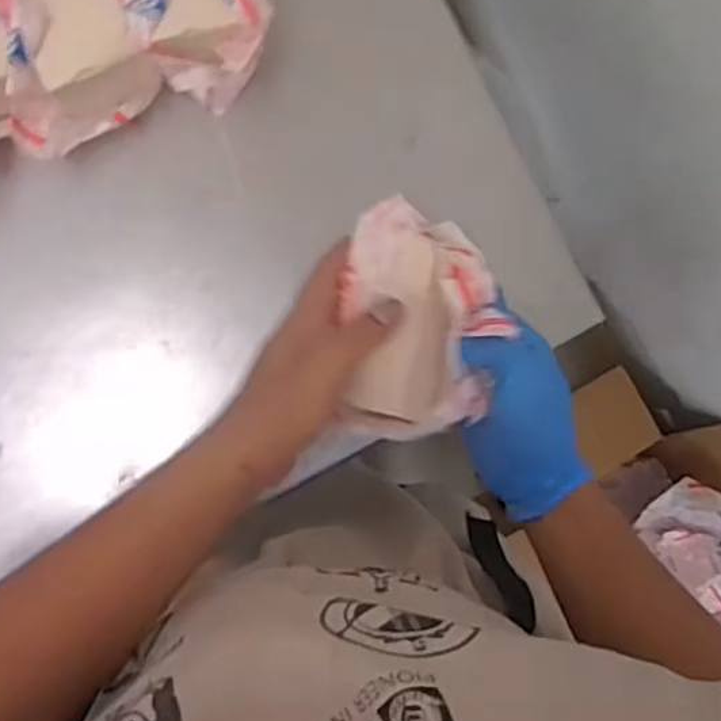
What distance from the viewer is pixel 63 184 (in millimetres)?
576

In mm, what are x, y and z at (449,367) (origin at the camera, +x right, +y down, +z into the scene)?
(56, 4, 499)

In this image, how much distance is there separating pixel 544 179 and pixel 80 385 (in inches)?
33.29

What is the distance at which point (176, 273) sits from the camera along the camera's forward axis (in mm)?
581

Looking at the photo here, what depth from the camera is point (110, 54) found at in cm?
51.4

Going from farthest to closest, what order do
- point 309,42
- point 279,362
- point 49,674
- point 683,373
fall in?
point 683,373, point 309,42, point 279,362, point 49,674

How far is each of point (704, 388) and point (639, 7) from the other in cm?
50.9

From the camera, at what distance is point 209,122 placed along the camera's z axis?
0.580 metres

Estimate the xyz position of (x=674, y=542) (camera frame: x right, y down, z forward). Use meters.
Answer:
(0.457, 0.265, 1.152)

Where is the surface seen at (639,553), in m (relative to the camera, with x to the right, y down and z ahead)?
(0.164, 0.113, 0.466)

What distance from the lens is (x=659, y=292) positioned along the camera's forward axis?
104.7 cm

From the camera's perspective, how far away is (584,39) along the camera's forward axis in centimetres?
102.2

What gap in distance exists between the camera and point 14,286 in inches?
22.76

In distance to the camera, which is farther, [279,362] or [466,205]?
[466,205]

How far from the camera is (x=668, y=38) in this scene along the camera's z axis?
0.904 meters

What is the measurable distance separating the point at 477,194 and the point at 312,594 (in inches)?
12.53

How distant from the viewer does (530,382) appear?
488 mm

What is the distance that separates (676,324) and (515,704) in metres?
0.858

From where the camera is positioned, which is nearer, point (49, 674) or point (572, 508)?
point (49, 674)

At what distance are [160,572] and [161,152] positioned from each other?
1.006ft

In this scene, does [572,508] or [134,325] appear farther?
[134,325]

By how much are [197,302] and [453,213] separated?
0.640ft

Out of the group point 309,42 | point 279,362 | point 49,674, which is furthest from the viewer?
point 309,42
